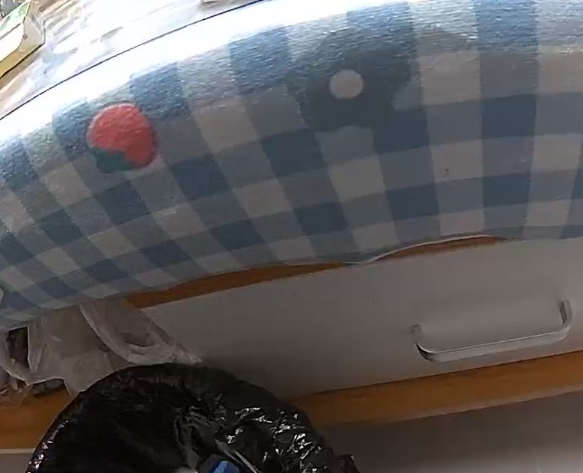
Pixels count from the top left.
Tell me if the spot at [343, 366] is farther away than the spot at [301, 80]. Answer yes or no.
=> yes
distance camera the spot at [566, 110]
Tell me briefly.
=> Roughly 110 millimeters from the viewpoint.
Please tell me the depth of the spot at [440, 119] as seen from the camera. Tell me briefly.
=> 120 millimeters or so.
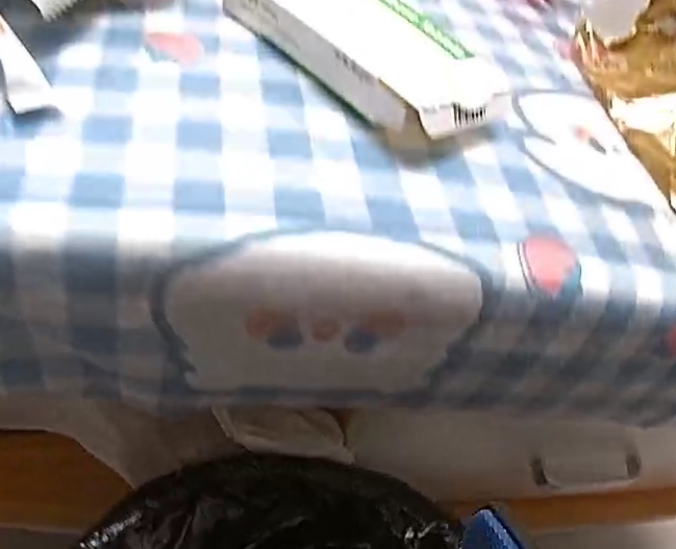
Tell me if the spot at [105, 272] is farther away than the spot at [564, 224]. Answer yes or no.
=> no
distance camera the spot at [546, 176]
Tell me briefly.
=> Roughly 244 millimeters from the viewpoint.
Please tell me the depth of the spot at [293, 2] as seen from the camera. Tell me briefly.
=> 233 millimeters or so.
